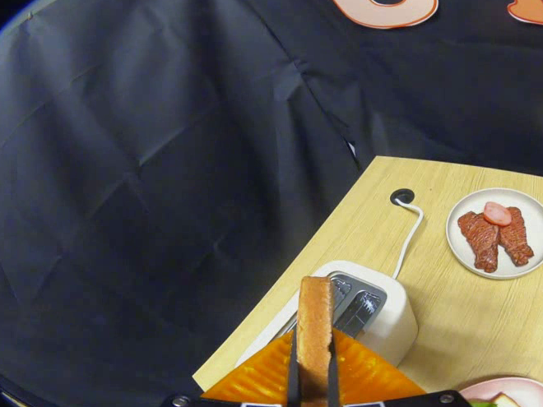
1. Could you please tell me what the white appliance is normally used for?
Toasting bread
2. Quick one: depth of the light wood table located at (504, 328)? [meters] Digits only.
0.230
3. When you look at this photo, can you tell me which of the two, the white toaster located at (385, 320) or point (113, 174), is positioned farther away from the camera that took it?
point (113, 174)
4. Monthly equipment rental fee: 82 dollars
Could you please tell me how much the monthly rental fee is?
82 dollars
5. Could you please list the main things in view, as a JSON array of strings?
["toaster", "slice of bread", "gripper", "table", "cord", "plate of meat", "pinkish plate", "dark cloth"]
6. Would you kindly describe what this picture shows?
An orange-fingered gripper holds a slice of bread over a white toaster on a light wooden table, with a plate of meat to the right and a dark cloth behind.
